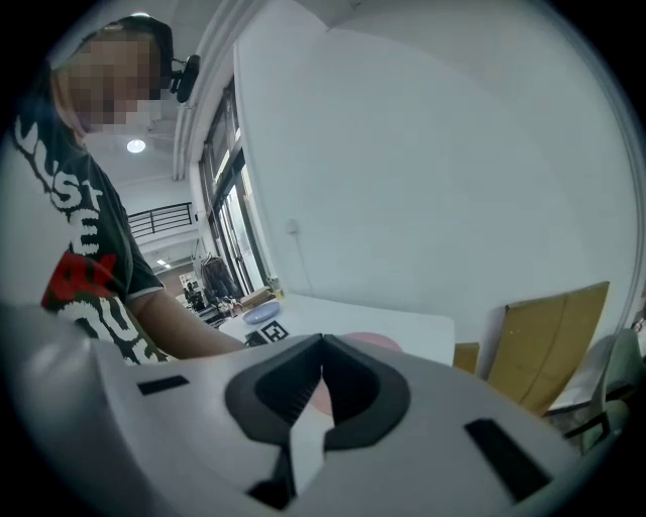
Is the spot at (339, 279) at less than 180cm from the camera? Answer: Yes.
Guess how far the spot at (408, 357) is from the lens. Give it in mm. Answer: The depth of the spot at (408, 357) is 69mm.
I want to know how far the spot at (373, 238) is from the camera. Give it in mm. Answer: In camera coordinates, the spot at (373, 238) has a depth of 675mm.
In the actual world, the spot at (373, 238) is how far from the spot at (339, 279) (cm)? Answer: Measured in 3D, the distance from the spot at (373, 238) to the spot at (339, 279) is 32.2cm.
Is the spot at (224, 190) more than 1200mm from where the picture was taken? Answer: Yes.
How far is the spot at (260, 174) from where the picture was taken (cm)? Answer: The spot at (260, 174) sits 108.0cm from the camera.
